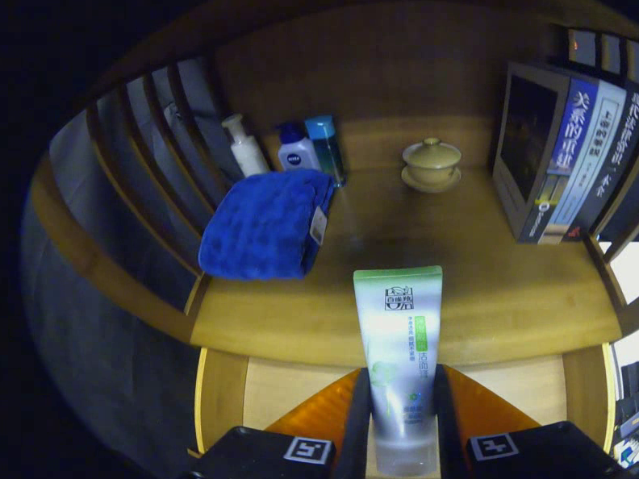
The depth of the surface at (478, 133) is 347 millimeters.
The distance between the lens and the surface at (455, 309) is 237 millimeters.
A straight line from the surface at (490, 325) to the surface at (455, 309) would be 43 millimeters long.
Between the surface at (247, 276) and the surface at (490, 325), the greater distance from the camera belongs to the surface at (247, 276).
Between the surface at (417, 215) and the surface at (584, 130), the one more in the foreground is the surface at (584, 130).
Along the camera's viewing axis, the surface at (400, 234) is 337 millimeters out.
